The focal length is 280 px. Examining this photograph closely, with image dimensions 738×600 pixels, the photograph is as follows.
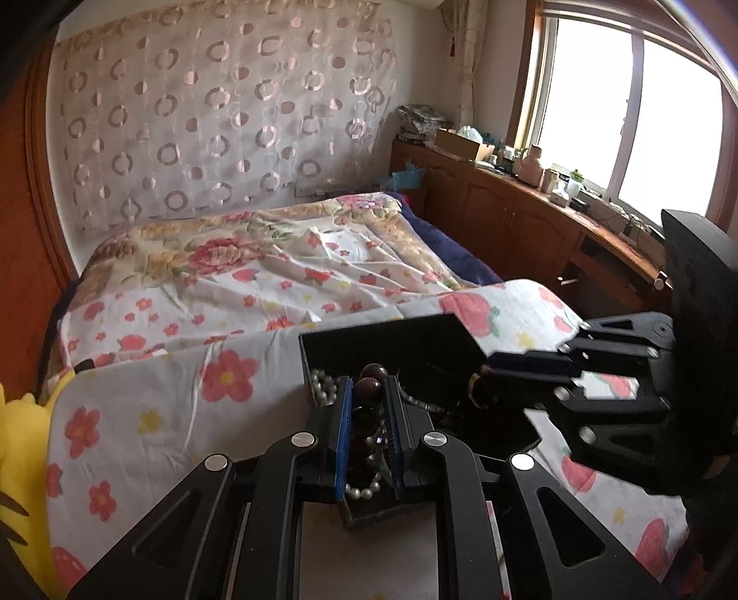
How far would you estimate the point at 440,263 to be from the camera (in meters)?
0.953

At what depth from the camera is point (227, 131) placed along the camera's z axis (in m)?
1.309

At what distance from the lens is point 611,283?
34.92 inches

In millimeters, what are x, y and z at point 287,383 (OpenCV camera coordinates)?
(-67, 58, 225)

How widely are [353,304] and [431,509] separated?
550mm

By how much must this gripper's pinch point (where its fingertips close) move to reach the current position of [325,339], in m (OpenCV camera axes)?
(-0.030, -0.017, 0.069)

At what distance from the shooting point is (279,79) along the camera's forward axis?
1224 millimetres

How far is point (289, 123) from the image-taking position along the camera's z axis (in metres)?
1.471

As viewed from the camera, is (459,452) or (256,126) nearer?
(459,452)

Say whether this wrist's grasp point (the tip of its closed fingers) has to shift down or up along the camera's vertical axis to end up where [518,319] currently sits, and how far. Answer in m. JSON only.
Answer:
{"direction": "up", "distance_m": 0.028}

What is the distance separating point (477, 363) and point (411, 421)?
131 millimetres

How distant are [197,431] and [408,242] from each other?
96.4cm

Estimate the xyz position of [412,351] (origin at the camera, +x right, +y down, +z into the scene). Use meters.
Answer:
(0.036, 0.031, 0.231)

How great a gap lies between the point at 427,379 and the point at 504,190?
1.418 m

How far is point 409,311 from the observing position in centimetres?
31.2

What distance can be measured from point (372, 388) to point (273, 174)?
1927 millimetres

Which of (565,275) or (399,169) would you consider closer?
(565,275)

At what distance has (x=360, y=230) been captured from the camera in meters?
1.057

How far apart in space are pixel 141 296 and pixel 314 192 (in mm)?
1522

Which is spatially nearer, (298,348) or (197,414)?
(197,414)

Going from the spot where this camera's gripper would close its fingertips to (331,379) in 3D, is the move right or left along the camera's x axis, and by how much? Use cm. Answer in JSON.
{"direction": "left", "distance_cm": 2.8}

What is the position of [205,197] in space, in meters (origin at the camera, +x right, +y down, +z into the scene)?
(-1.053, -0.757, 1.508)

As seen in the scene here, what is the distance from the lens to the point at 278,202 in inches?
71.38

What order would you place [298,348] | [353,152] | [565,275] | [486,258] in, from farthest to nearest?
[353,152] → [486,258] → [565,275] → [298,348]

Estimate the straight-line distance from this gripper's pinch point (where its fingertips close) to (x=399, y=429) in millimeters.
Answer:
46

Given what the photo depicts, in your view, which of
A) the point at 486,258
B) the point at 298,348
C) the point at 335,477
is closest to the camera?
the point at 335,477

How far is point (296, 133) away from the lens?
60.68 inches
